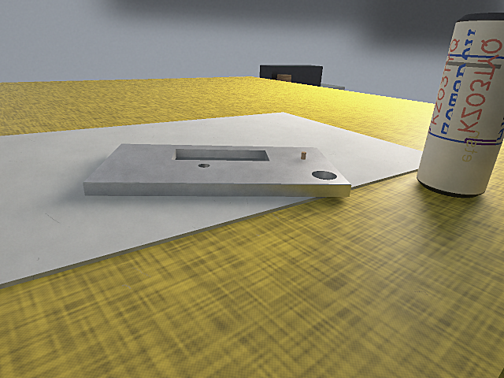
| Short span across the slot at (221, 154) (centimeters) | 3.2 |
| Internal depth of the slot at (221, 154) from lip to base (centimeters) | 0.8 |
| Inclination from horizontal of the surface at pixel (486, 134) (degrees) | 90 |
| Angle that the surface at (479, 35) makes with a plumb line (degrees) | 0 |
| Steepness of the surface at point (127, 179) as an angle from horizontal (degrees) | 1 |
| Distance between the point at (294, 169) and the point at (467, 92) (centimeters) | 13.7 |
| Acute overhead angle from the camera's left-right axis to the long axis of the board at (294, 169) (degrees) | 5 |
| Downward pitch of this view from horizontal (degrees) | 23 |
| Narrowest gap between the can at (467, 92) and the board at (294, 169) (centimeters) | 7.3 |
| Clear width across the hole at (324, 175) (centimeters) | 2.0 |
